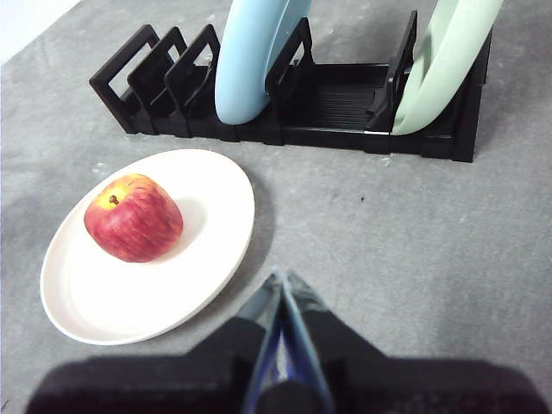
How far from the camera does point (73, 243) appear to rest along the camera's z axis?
0.372m

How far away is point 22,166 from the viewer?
515 millimetres

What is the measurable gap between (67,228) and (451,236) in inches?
13.56

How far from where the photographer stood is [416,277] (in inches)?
11.06

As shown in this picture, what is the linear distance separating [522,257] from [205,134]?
329mm

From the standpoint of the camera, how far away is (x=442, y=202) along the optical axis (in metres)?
0.313

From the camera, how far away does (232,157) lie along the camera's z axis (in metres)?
0.418

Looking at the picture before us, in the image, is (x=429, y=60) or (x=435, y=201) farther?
(x=429, y=60)

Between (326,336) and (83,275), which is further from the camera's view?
(83,275)

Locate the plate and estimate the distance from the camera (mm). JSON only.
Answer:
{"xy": [208, 224], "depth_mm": 364}

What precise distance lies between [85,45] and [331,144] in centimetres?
57.5

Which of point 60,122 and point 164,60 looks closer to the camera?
point 164,60

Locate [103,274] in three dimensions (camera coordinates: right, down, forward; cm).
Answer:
(-16.2, 6.2, 35.3)

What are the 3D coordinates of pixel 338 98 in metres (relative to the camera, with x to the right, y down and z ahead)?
(0.060, -0.116, 0.420)

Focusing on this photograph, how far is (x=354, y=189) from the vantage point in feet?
1.134

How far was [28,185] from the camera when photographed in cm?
48.6

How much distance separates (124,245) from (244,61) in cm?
17.2

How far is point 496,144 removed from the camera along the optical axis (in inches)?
13.12
